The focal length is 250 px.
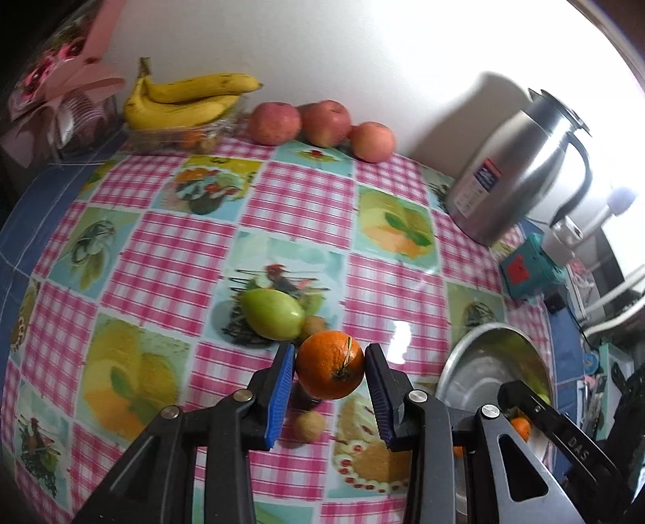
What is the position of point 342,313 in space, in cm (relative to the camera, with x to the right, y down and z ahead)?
(1.4, 2.8, 23.2)

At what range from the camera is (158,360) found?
17.0 centimetres

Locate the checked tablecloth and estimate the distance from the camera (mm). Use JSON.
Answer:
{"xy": [194, 258], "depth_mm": 220}

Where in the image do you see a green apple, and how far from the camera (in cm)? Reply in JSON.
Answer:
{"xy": [272, 313], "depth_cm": 18.3}

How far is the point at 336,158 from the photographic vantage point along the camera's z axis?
1.131 feet

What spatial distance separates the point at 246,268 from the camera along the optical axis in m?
0.230

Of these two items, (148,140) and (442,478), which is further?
(148,140)

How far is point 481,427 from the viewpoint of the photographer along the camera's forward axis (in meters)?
0.055

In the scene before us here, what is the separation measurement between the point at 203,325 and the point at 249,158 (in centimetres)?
23.8

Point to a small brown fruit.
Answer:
(313, 325)

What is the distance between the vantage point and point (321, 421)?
168 mm

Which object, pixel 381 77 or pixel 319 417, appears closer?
pixel 319 417

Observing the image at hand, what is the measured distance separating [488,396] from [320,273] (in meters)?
0.245

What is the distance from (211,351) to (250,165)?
241mm

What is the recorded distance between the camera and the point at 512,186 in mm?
249

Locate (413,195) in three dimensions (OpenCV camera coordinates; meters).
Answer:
(0.132, -0.137, 0.347)

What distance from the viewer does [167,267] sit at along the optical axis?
209mm

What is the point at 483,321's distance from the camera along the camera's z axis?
0.889ft

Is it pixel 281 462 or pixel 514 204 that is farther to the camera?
pixel 514 204

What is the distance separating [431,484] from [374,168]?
39.5 centimetres
